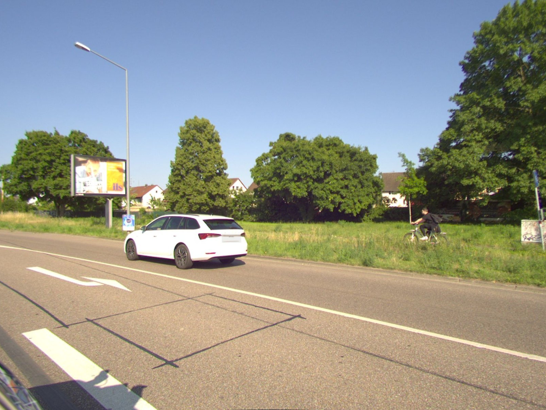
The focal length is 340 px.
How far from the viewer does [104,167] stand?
25.1 m

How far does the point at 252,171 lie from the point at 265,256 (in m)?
32.9

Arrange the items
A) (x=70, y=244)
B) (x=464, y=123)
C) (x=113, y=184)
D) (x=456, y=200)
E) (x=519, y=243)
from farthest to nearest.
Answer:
(x=456, y=200), (x=464, y=123), (x=113, y=184), (x=70, y=244), (x=519, y=243)

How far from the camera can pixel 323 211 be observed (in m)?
43.3

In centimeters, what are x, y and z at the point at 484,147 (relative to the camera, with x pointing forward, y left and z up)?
(3144, -1954, 512)

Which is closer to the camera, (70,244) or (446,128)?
(70,244)

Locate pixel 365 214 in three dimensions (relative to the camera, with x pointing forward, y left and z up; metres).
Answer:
(45.70, -12.50, -1.21)

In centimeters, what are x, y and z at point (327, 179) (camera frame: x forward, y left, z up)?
(3758, -603, 277)

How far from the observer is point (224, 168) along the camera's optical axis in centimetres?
5022

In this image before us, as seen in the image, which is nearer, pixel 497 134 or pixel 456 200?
pixel 497 134

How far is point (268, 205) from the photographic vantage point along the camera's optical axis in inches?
1919

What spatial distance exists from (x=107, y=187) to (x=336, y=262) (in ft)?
69.5

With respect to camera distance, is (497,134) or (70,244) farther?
(497,134)

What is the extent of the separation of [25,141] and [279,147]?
48076 millimetres

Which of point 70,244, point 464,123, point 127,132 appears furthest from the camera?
point 464,123

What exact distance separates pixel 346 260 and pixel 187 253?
14.3 ft

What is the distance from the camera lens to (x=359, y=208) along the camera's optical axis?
36.4 m

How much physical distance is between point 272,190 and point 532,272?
3153 cm

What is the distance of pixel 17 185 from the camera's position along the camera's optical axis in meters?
52.5

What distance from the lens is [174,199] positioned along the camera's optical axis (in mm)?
47879

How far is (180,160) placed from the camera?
47.5m

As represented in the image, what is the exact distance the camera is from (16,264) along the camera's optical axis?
999cm

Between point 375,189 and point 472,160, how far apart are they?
10.9m
